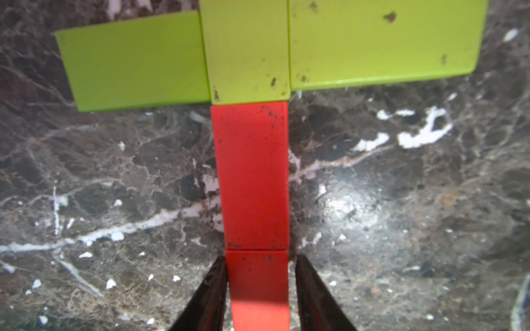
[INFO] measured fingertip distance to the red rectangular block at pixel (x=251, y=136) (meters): 0.06
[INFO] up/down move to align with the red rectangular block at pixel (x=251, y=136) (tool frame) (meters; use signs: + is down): -0.06
